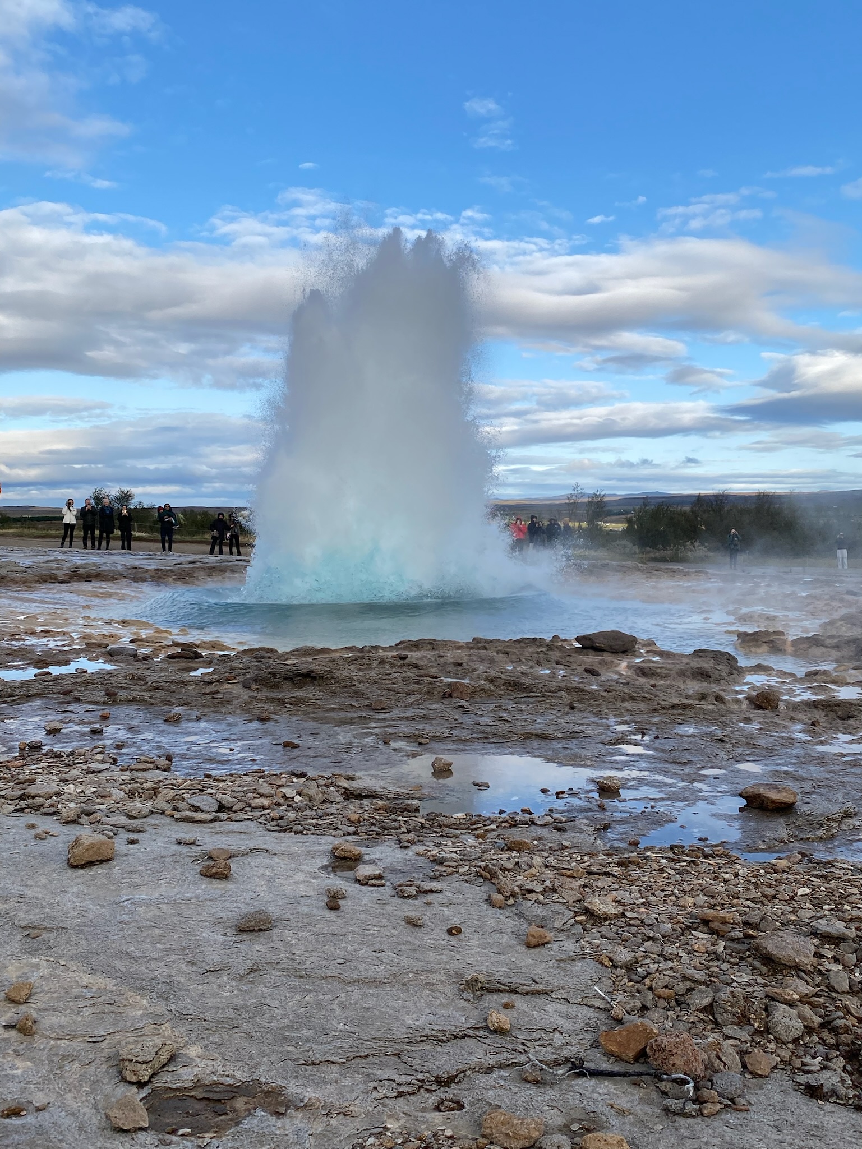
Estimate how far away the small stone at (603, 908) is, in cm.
385.5
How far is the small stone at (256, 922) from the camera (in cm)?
367.0
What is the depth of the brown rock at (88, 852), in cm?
428.1
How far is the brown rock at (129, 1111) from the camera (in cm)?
252.9
